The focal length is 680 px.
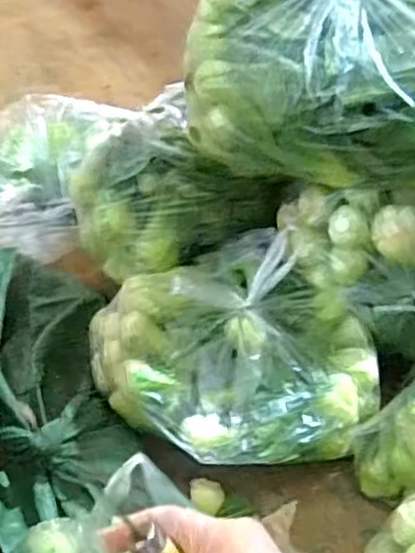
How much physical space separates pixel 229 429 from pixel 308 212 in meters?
0.305

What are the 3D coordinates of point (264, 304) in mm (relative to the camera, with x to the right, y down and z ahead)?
(76, 40, 906)

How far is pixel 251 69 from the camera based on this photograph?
31.98 inches

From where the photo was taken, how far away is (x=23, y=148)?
1245 mm

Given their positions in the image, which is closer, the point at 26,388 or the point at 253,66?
the point at 253,66

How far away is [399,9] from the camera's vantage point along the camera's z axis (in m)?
0.800

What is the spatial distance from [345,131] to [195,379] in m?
0.345

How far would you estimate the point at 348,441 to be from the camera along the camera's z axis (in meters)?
0.891

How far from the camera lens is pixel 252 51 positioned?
828 millimetres

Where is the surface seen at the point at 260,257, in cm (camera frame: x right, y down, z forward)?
(7.0, -2.1, 90.2)

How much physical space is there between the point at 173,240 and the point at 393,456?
17.04 inches

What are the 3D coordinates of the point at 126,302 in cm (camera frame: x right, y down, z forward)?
(-10.7, 3.8, 90.9)

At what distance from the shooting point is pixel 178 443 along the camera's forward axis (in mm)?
824

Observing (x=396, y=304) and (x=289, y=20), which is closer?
(x=289, y=20)

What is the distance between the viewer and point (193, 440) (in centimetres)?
82.6

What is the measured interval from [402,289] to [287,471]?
0.970 feet

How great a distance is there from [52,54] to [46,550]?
50.78 inches

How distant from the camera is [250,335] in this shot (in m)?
0.876

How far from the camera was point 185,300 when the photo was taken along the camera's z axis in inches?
36.11

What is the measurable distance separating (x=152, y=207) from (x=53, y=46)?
2.838ft
